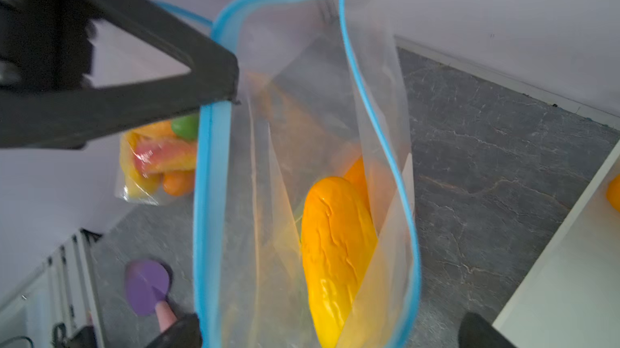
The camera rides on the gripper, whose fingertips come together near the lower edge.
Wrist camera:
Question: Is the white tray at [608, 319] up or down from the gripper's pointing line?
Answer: down

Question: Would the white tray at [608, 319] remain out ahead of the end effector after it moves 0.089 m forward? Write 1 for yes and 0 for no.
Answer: 1

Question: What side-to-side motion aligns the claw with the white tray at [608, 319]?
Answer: 26.8 cm to the right

